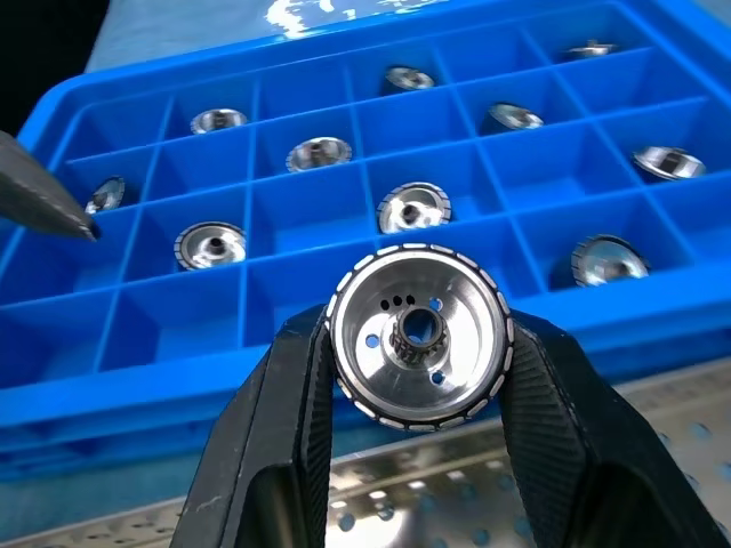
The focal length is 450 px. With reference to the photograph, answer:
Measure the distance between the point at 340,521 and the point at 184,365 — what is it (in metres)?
0.08

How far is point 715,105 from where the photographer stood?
0.604 ft

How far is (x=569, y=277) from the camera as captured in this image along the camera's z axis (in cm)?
16.8

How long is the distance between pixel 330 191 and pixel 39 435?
0.14 metres

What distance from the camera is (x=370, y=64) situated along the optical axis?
9.81 inches

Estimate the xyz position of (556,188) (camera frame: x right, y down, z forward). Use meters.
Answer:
(0.096, -0.040, 0.216)

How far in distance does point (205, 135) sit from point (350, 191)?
8.3cm

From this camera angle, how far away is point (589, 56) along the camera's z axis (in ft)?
0.79

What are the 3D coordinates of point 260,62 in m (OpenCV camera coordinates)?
(-0.052, -0.114, 0.244)

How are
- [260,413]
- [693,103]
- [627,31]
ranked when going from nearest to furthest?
[260,413]
[693,103]
[627,31]

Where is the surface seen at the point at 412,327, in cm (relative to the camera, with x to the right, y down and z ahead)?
(1.2, 1.1, 9.4)

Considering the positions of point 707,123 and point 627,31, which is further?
point 627,31

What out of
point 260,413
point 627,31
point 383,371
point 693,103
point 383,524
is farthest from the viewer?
point 627,31

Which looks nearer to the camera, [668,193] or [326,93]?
[668,193]

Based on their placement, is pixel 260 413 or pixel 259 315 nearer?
pixel 260 413

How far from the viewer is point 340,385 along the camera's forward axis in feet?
0.29

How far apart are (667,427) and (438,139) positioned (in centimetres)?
16.3

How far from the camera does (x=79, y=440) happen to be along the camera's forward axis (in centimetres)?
16.1

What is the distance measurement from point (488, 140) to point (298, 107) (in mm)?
114

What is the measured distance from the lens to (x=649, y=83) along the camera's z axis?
0.22m

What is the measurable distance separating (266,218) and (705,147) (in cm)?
19.5

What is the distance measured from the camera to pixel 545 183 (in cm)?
21.9

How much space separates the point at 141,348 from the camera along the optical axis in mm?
181
